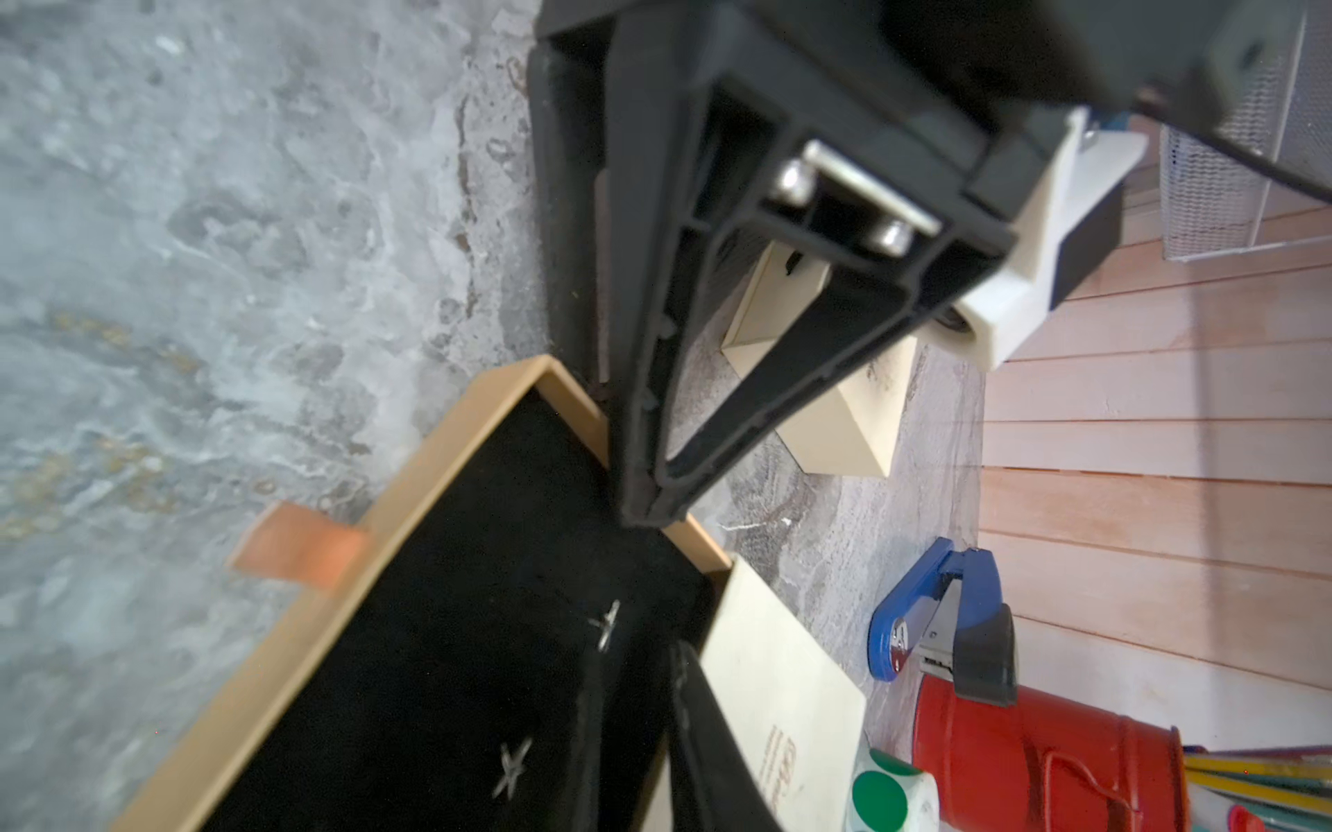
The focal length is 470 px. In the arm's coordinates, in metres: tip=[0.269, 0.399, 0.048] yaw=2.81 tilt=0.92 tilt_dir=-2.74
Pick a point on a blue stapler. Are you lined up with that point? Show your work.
Blue stapler: at (945, 616)
Spot straight below the gripper: (551, 632)
Gap right in the image ≈ 0.251 m
Gap up in the image ≈ -0.041 m, after correcting for the viewing angle (in raw pixels, the point is above the landing spot)
Image right, in the arm's axes = (cos(yaw), sin(yaw)) = (cos(2.81), sin(2.81)) = (-0.946, 0.326)
Image up, in the arm's axes = (-sin(yaw), cos(yaw)) = (-0.326, -0.946)
Move = gap right × image right + gap up × image up = 0.251 × (-0.946, 0.326) + (-0.041) × (-0.326, -0.946) = (-0.224, 0.121) m
Goal = tip + move = (0.269, 0.399) + (-0.224, 0.121) = (0.045, 0.520) m
Distance to move = √((-0.224)² + 0.121²) = 0.255 m
Lined up (within 0.02 m)? 0.255 ≥ 0.02, so no
